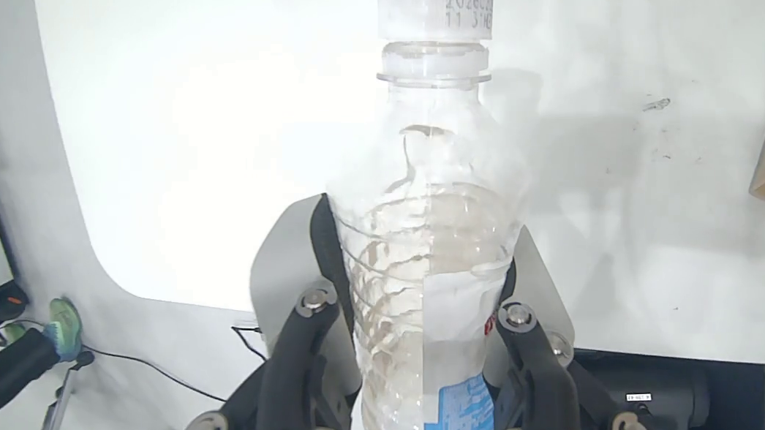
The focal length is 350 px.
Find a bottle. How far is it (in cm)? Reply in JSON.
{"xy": [426, 213], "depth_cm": 8.5}
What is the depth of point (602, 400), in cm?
7.5
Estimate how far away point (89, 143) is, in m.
0.264
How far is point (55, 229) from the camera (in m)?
1.144
